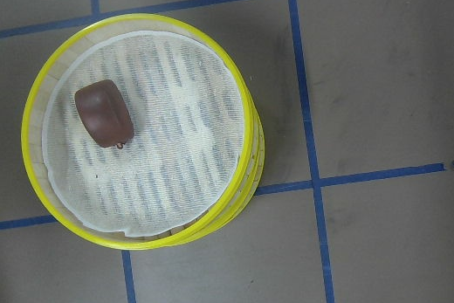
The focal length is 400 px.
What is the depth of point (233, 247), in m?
0.495
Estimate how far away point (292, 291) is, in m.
0.492
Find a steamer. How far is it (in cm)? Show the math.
Location: (165, 162)
Opposite edges: (27, 174), (249, 93)
Span in pixels = sqrt((249 - 27)^2 + (174 - 93)^2) = 236 px
Physical span: about 23.0 cm
Depth = focal length * physical span / span in pixels = 400 * 23.0 / 236 = 39.0 cm
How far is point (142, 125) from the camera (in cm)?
40.9
